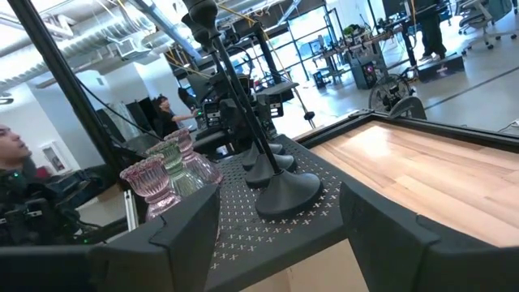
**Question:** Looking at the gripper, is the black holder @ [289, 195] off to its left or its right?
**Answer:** right

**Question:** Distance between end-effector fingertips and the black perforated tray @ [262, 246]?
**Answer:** 11.0 centimeters

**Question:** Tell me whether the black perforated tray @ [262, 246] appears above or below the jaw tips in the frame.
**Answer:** below

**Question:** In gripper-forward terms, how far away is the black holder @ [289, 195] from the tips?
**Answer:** 11.8 centimeters

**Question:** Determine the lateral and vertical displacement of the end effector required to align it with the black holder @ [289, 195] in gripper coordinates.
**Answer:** 1.8 centimeters to the right, 7.3 centimeters down

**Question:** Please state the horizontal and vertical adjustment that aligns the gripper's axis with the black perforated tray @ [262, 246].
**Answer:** 0.7 centimeters to the left, 8.7 centimeters down

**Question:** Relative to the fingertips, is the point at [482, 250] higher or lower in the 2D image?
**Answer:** lower

